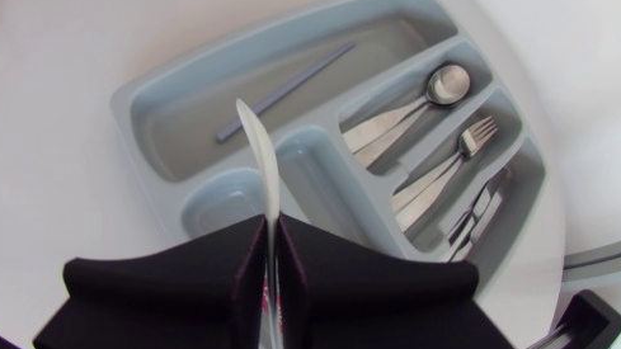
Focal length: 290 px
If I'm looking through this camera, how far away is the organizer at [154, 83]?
0.170 meters

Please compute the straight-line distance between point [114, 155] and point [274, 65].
0.155 meters

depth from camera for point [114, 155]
0.179 meters

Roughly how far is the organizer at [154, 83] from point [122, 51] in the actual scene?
0.081 meters

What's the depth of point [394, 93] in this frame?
0.264 meters

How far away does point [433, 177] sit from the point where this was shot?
0.256 meters

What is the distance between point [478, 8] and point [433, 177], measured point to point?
0.450 meters

